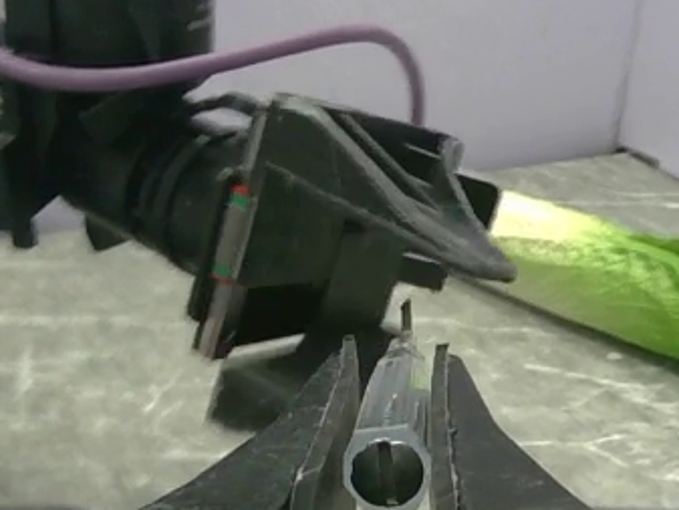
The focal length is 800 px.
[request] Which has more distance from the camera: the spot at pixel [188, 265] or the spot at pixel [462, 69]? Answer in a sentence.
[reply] It would be the spot at pixel [462, 69].
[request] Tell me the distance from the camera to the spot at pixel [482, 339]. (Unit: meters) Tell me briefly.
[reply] Roughly 0.572 metres.
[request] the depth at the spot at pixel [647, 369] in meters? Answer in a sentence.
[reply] The depth is 0.540 metres.
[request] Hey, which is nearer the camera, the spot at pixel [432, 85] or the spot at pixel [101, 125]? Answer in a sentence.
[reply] The closer one is the spot at pixel [101, 125].
